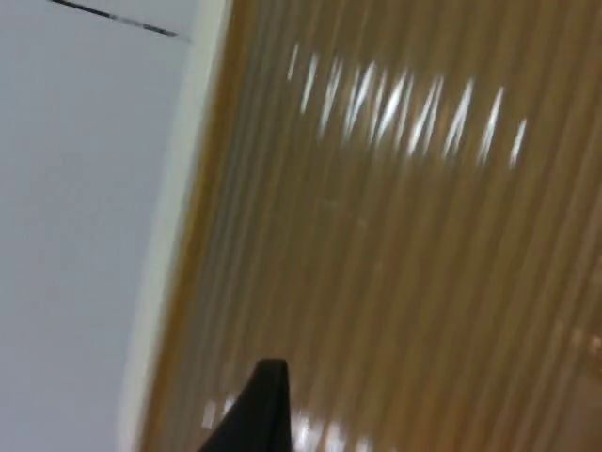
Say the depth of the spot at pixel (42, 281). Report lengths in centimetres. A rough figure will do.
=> 44
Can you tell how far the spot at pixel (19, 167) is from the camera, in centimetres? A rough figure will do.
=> 40
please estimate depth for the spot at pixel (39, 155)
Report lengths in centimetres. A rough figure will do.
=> 41
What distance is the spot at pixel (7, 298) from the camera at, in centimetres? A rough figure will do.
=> 43
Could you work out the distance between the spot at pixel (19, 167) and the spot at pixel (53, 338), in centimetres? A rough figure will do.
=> 14
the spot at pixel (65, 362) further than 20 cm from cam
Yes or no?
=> yes
